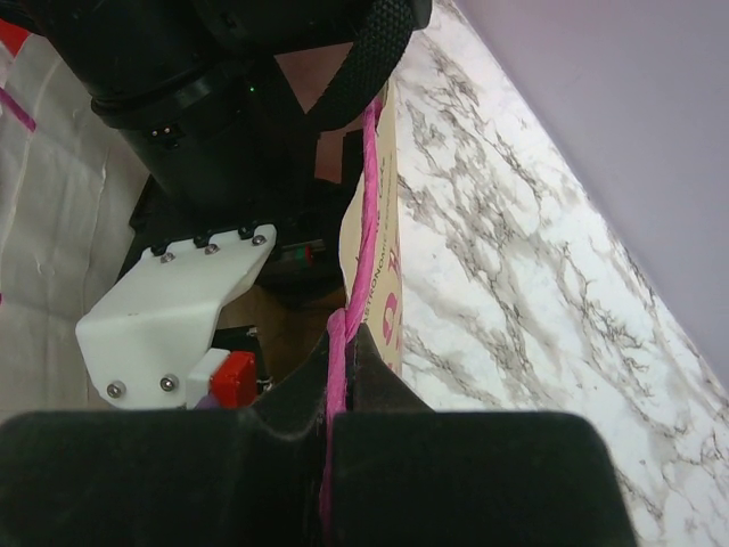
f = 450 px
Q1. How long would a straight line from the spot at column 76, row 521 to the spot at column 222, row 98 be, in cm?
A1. 15.3 cm

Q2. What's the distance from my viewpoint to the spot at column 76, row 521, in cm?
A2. 2.9 cm

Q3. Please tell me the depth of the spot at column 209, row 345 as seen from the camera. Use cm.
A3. 14.4 cm

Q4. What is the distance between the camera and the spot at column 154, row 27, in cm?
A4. 13.4 cm

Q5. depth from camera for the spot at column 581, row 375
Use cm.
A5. 48.6 cm

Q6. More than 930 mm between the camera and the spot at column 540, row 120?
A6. No

